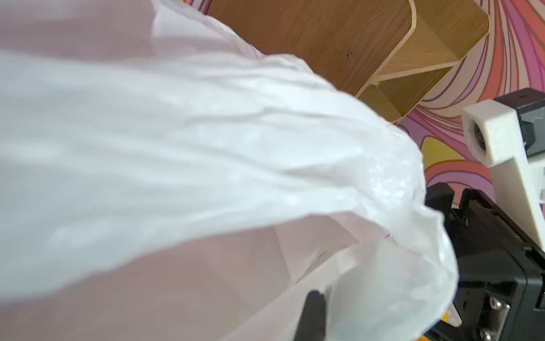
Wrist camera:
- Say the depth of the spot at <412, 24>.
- 29.7 centimeters
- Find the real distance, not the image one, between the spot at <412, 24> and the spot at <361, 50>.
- 6.1 centimeters
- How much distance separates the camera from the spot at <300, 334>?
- 8.1 centimeters
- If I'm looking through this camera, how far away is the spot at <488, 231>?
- 21.0 centimeters
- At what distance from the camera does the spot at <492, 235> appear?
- 20.6 centimeters
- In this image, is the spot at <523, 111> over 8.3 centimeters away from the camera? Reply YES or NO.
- YES
